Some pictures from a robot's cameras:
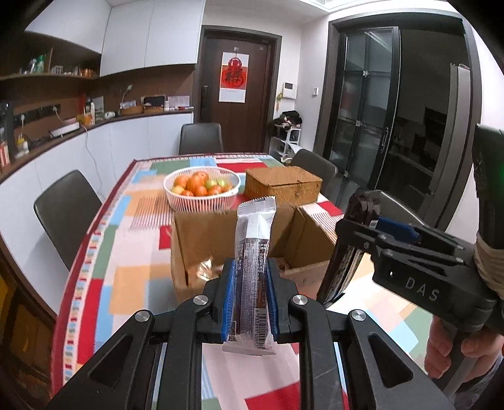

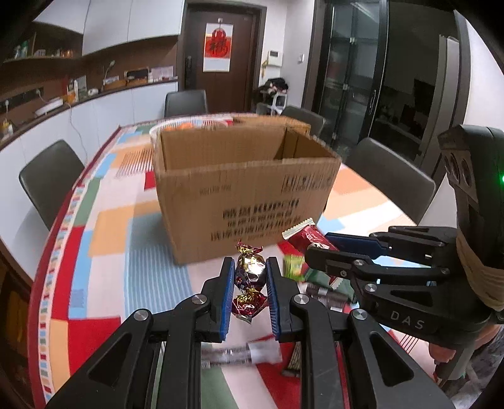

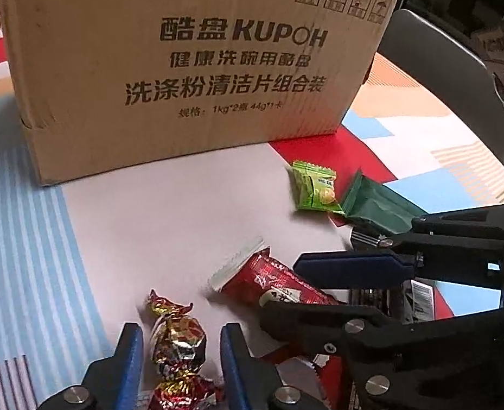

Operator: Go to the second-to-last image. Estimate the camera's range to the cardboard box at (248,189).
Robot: 20.8 cm.
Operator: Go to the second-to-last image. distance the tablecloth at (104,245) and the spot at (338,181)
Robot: 58.2 cm.
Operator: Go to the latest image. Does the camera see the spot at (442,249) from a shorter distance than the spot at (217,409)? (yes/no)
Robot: No.
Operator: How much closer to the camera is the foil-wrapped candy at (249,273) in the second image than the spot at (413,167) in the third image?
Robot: 17.8 cm.
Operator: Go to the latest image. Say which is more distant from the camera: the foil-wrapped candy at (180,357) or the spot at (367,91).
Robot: The spot at (367,91).
